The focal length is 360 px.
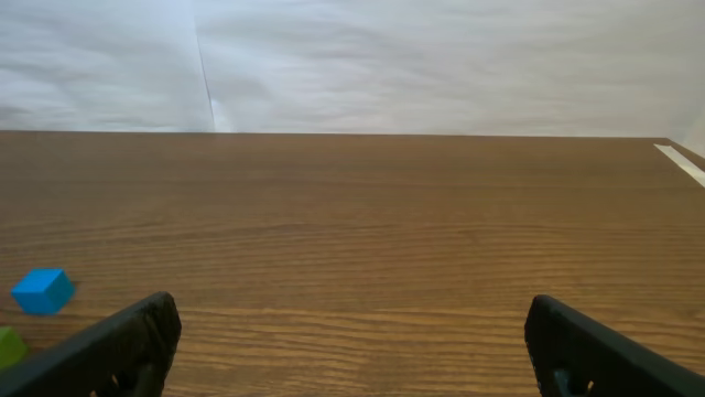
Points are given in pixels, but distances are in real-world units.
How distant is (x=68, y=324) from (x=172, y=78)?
423mm

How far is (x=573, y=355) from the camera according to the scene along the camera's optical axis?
3.00 inches

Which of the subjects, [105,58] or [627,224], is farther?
[105,58]

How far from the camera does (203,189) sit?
0.479 m

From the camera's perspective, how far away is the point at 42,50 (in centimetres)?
56.3

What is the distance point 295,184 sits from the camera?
1.610 feet

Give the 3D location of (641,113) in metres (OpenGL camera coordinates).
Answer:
(0.503, 0.154, -0.618)

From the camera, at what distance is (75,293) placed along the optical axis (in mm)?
325

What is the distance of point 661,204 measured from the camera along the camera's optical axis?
0.463 metres

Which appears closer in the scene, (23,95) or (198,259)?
(198,259)

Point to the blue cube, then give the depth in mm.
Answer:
(45, 289), 294 mm

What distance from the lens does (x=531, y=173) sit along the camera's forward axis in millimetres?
526

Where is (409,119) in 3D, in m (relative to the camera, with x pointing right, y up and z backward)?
(0.101, 0.143, -0.623)

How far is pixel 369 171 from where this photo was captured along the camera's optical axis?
1.726 ft

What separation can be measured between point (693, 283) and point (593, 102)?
36.9cm

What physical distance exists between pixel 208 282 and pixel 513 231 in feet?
1.087

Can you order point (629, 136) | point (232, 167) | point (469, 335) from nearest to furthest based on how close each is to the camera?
1. point (469, 335)
2. point (232, 167)
3. point (629, 136)

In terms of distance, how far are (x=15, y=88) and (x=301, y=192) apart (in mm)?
538

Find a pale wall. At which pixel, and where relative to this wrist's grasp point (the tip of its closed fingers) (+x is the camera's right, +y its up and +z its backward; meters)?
(442, 66), offset (0.145, 0.246, -0.472)
